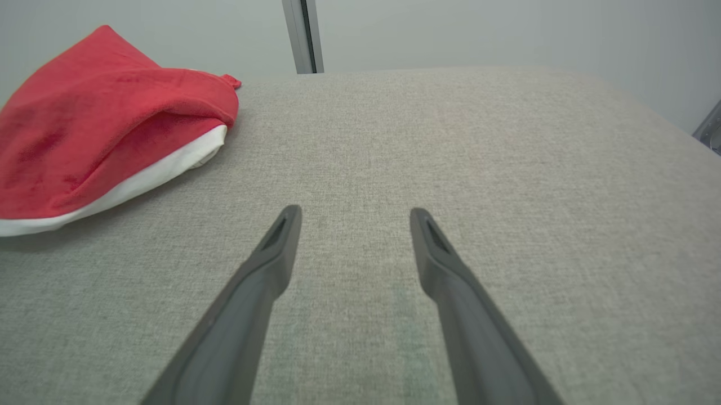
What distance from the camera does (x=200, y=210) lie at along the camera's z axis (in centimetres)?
17.3

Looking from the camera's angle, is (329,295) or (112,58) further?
(112,58)

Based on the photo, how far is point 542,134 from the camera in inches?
8.58

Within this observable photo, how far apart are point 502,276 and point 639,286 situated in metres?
0.066

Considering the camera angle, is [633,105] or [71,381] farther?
[633,105]

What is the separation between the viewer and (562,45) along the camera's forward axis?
556mm

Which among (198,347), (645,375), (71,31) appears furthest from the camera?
(71,31)

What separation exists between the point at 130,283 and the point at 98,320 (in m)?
0.021

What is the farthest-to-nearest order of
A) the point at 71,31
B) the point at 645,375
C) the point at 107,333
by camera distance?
the point at 71,31 > the point at 107,333 > the point at 645,375

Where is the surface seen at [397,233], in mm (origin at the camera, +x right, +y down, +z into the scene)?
(22, 19, 156)

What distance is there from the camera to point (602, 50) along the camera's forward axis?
1.815ft

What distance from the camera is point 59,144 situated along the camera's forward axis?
148 millimetres

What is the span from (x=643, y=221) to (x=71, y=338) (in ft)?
1.022

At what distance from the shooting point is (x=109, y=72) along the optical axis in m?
0.157

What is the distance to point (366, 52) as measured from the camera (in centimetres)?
60.2

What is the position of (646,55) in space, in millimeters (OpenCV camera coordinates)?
(611, -307, 548)

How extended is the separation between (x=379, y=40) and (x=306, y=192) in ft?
1.737

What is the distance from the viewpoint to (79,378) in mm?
113

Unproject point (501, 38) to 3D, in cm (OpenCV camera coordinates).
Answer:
(29.5, -33.5, 56.0)

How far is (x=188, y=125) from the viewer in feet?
0.614

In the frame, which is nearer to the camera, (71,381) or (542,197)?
(71,381)

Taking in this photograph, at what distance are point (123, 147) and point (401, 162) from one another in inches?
6.96

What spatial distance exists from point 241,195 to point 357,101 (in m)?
0.151
